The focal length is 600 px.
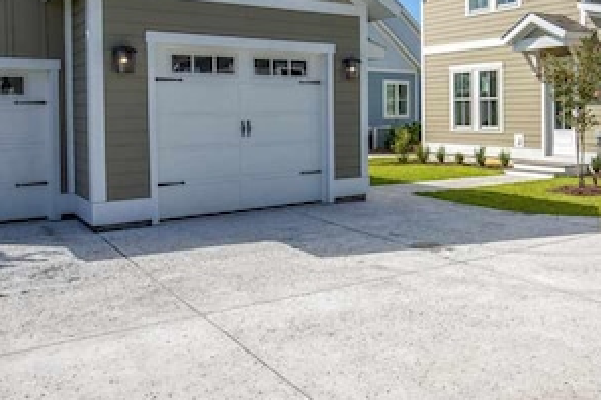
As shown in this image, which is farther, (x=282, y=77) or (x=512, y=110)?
(x=512, y=110)

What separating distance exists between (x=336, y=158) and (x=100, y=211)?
12.2 feet

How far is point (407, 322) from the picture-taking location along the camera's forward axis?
4632 millimetres

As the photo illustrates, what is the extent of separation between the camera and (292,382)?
3.76 metres

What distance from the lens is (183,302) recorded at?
5424 mm

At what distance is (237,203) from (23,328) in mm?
4753

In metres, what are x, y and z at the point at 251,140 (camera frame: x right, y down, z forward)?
(-0.70, -0.96, 9.47)

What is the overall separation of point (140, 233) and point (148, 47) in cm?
250

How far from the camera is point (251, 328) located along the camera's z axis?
4706mm

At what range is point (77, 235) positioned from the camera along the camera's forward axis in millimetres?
8336

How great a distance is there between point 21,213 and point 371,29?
1553 centimetres

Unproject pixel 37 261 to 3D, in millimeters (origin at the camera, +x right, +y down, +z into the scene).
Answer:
(-2750, 605, 7066)

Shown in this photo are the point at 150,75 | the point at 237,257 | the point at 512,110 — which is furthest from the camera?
the point at 512,110

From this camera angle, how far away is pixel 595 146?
13386mm

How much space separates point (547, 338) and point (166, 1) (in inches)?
264

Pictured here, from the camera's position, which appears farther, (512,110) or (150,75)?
(512,110)

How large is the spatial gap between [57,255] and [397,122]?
17.1m

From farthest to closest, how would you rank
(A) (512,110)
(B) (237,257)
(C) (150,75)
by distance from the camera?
(A) (512,110), (C) (150,75), (B) (237,257)

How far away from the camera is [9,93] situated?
29.8 feet

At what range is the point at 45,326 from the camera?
16.5 feet

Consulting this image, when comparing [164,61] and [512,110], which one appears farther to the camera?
[512,110]

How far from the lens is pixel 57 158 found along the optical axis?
937cm

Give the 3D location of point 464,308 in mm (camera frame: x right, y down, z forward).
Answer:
(1345, 859, 4874)
